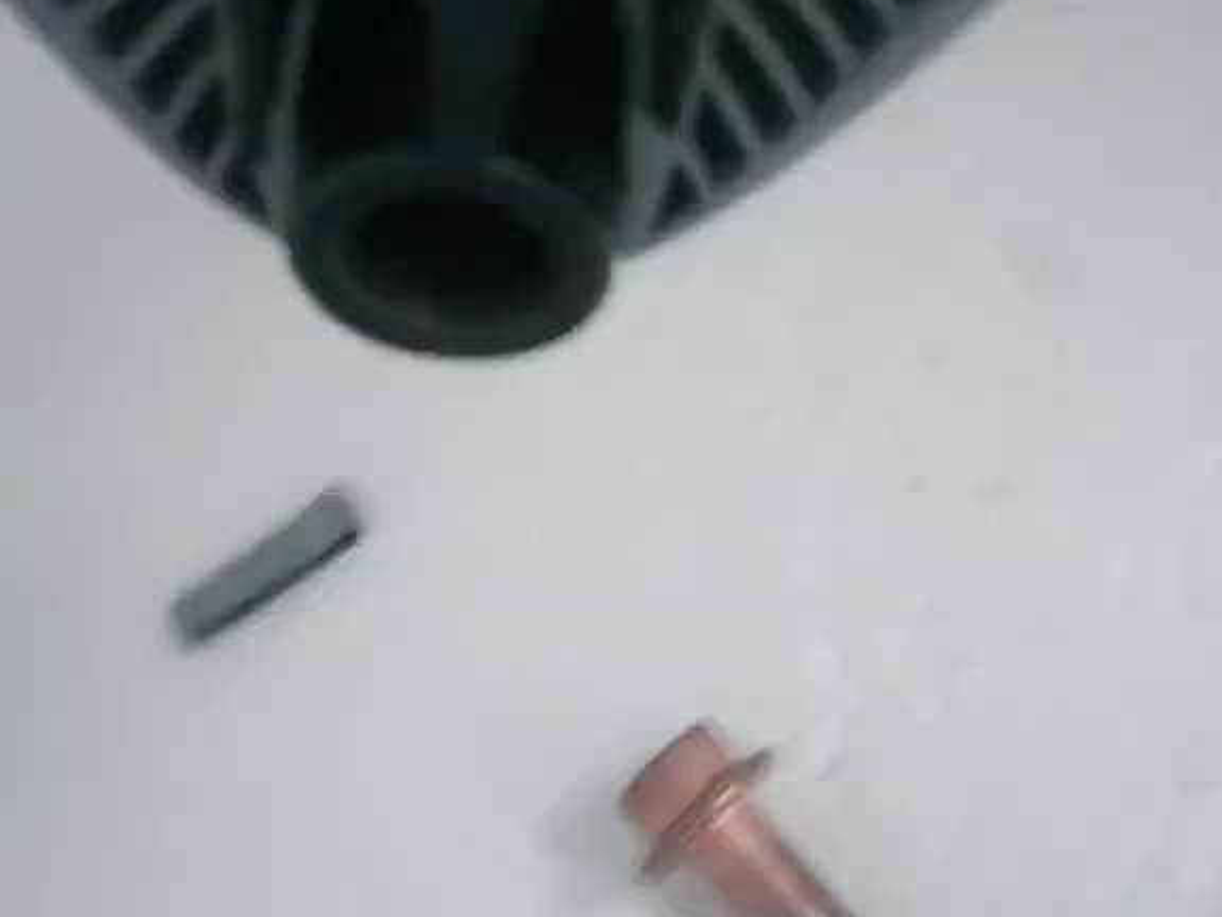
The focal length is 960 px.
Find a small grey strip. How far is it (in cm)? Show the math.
Pixel: (268, 567)
Endpoints: (175, 634), (355, 507)
Apparent span = √((355 - 175)² + (634 - 507)²) = 220 px
Physical span ≈ 5.6 cm
Distance = focal length · physical span / apparent span = 960 · 5.6 / 220 = 24.4 cm
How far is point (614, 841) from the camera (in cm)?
27.9
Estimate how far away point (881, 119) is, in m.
0.254
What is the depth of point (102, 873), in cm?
25.6
